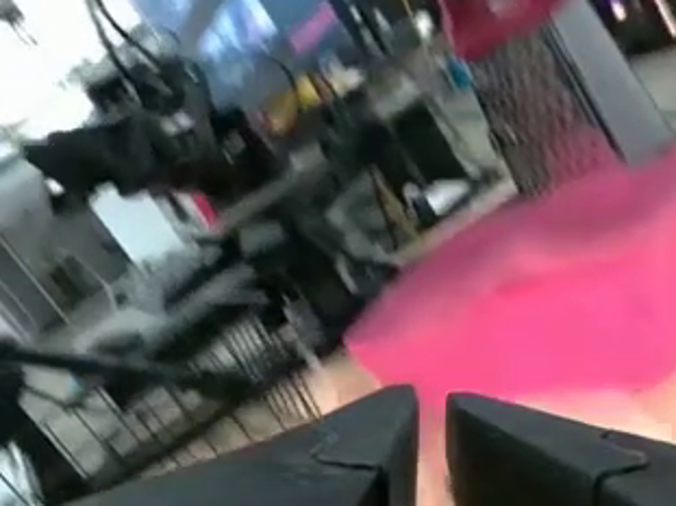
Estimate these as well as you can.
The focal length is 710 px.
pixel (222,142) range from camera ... 28.3 inches
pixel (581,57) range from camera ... 23.2 inches
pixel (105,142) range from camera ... 22.8 inches
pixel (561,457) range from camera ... 2.5 inches
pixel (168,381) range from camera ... 30.0 inches
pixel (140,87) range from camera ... 24.8 inches
